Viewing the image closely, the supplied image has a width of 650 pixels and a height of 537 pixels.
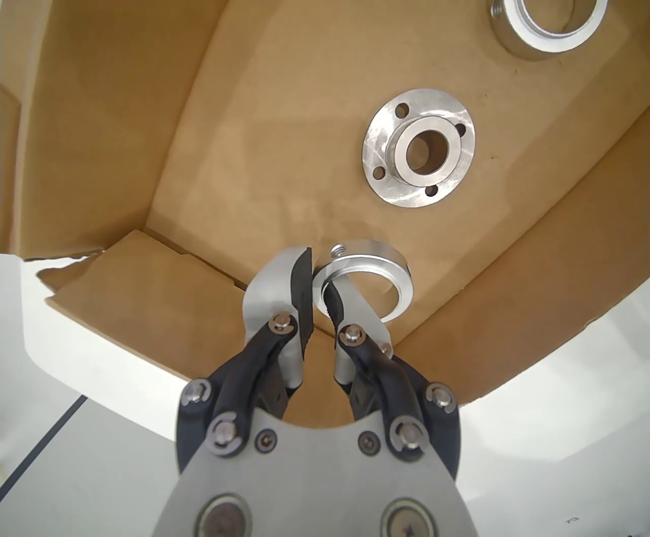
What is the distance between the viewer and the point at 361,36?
0.11m

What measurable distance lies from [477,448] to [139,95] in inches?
16.21

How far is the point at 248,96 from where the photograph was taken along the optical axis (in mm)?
123

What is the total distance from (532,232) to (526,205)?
0.02 m

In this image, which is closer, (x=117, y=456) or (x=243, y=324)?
(x=243, y=324)

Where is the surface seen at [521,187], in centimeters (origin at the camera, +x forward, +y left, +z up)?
(13.0, -11.5, 4.7)

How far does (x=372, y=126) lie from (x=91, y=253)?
0.585 feet

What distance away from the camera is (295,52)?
11.2cm

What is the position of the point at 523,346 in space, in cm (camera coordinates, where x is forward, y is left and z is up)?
(11.2, -10.0, -3.6)

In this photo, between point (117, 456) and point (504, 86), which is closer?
point (504, 86)

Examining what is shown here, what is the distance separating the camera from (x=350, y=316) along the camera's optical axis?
0.322ft

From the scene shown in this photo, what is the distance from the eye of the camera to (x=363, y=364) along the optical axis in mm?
79

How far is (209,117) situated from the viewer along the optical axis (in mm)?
129

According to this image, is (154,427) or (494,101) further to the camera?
(154,427)

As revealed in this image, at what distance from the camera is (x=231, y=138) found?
133 mm

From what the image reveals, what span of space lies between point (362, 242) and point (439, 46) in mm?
98

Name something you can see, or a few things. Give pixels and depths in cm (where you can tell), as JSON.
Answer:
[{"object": "metal collar ring", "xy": [374, 254]}, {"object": "flanged hub", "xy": [418, 147], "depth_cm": 12.5}]

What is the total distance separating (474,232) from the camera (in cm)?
14.4
